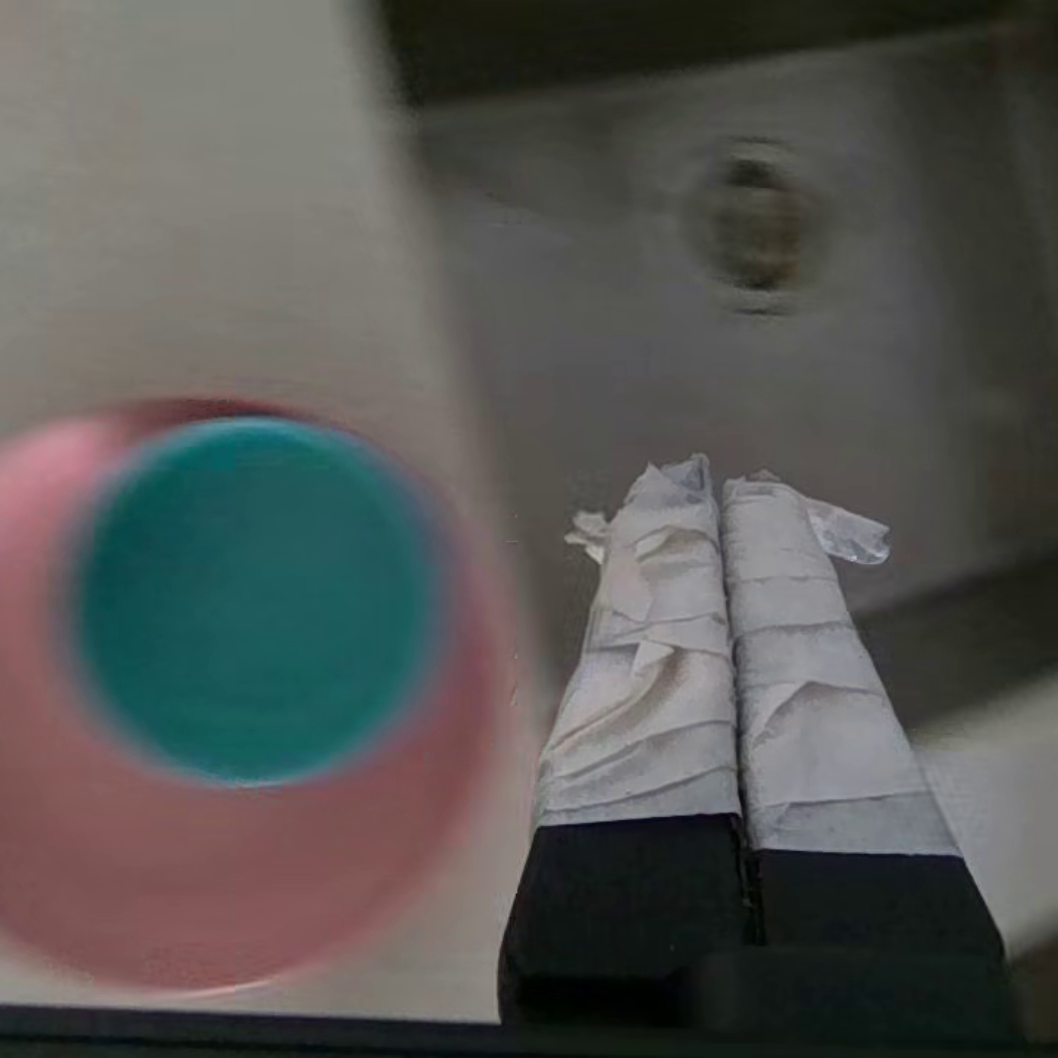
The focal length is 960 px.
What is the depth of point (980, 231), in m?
0.686
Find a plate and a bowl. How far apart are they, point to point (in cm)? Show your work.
Plate: pixel (113, 867), depth ≈ 31.7 cm
Bowl: pixel (260, 597), depth ≈ 31.3 cm
Offset across the image ≈ 10.5 cm
Depth offset = 31.7 - 31.3 = 0.4 cm
Total distance = √(offset across the image² + depth offset²) = √(10.5² + 0.4²) = 10.5 cm
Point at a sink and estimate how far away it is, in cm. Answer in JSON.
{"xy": [922, 368], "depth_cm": 67.6}
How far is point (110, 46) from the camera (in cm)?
32.8
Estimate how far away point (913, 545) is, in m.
0.678
